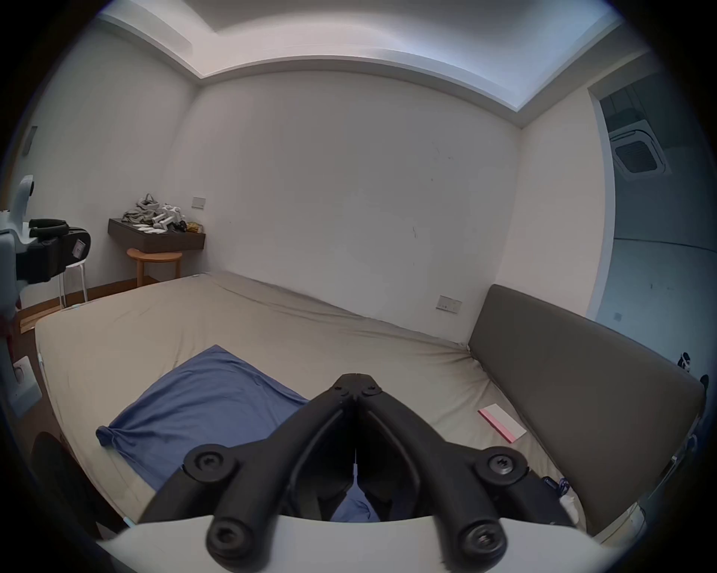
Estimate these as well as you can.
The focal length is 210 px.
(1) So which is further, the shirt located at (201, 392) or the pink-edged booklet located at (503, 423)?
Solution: The pink-edged booklet
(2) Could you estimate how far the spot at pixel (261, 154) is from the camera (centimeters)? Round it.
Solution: Around 130 centimeters
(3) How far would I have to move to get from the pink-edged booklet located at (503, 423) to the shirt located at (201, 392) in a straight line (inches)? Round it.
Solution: Around 42 inches
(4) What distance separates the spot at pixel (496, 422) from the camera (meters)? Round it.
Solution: Around 0.61 meters
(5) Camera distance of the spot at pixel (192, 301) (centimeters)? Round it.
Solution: Around 86 centimeters
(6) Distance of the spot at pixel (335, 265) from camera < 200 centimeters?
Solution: Yes
